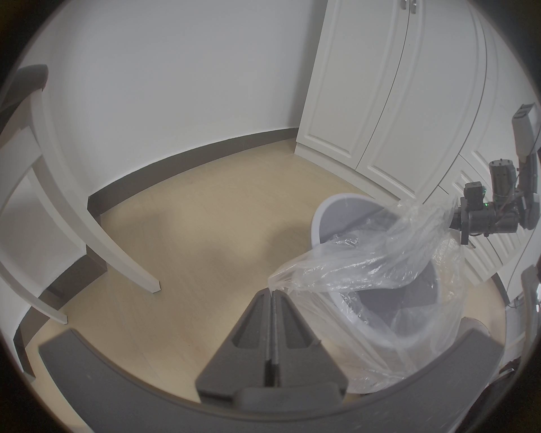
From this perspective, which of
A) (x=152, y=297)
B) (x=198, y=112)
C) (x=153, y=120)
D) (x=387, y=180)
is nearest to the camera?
(x=152, y=297)

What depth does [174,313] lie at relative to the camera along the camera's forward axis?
0.836ft

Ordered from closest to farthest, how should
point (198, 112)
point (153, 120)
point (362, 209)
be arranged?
point (362, 209), point (153, 120), point (198, 112)

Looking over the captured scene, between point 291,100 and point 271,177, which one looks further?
point 291,100

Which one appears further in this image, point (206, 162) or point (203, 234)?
point (206, 162)

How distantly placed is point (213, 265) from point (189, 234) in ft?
0.428

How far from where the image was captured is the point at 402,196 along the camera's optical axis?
1.904ft

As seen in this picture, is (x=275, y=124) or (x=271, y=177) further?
(x=275, y=124)

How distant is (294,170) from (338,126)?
334 mm

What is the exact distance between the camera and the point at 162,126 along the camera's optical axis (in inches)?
16.52

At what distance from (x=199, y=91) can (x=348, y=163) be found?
2.595ft

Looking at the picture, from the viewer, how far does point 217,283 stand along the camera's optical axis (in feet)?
1.062

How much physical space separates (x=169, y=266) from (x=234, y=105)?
73.5 centimetres

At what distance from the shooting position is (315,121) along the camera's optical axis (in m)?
0.695

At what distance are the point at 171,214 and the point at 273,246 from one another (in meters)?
0.357

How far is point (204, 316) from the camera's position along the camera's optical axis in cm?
26.6

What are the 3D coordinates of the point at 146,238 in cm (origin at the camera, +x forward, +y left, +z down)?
(36.3, 37.8, 6.4)

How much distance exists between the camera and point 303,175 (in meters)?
0.731

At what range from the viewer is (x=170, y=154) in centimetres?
51.6

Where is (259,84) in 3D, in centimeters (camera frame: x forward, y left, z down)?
(60.7, 5.1, -70.4)

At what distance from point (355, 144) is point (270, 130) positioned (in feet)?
1.816

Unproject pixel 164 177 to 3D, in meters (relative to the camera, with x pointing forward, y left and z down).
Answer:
(0.545, 0.465, -0.175)

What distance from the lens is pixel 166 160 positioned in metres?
0.512
